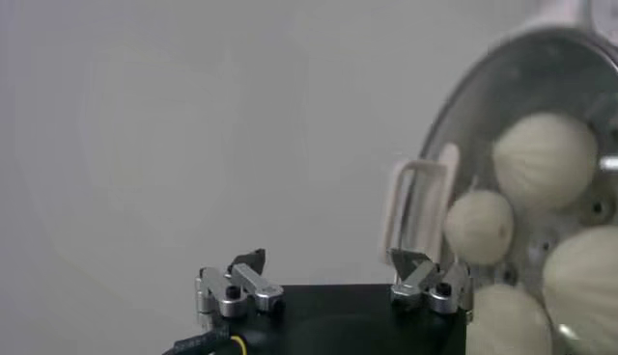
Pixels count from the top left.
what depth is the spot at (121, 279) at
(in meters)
It's 0.576 m away.
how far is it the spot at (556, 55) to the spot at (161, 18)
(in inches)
Somewhere around 23.5 in.
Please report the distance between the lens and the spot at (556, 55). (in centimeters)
24.9 cm or so.
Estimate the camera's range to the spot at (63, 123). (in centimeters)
58.0 cm, roughly.
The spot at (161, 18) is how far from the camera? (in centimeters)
The camera is 56.9 cm from the spot at (161, 18).
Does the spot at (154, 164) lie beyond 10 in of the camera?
Yes.
